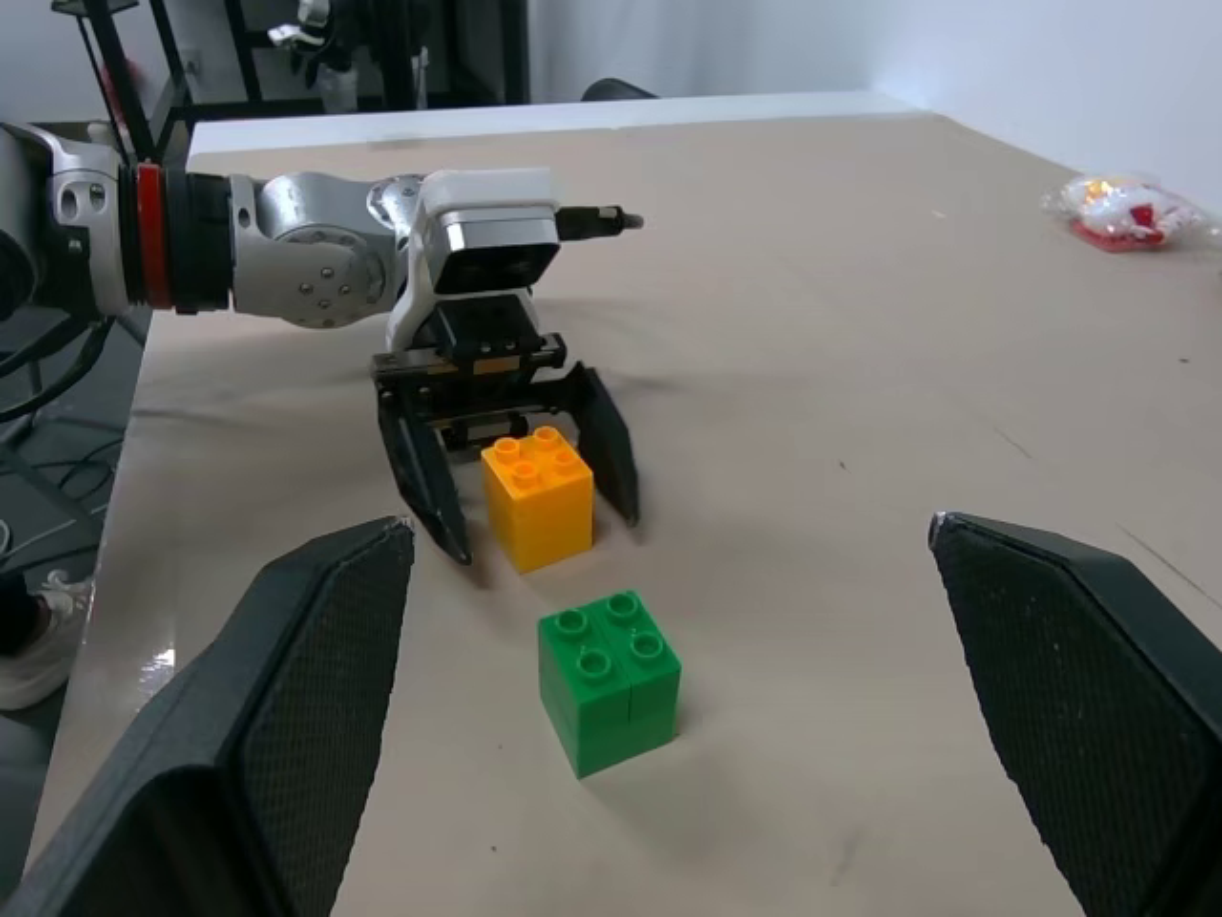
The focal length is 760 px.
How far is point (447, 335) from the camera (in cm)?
28.8
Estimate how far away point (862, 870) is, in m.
0.197
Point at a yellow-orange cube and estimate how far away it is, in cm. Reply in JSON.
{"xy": [537, 478], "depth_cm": 26.2}
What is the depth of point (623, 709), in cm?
20.5
